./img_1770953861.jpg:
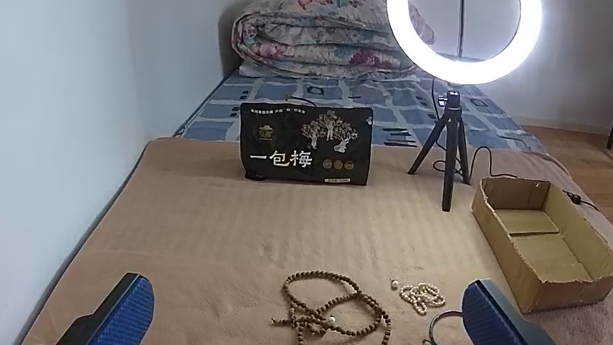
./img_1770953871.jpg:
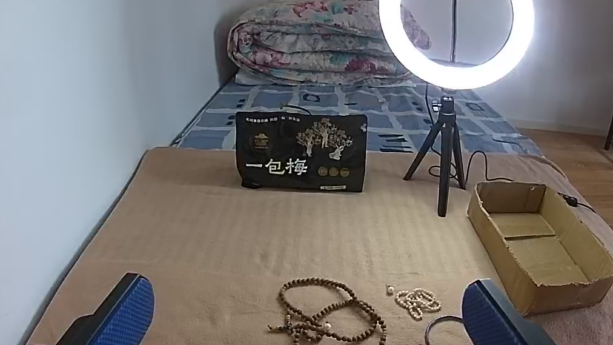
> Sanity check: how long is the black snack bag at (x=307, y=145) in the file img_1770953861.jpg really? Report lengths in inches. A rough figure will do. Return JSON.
{"estimate_in": 9}
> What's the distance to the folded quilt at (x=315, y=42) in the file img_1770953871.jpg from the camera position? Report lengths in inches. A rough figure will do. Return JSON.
{"estimate_in": 51}
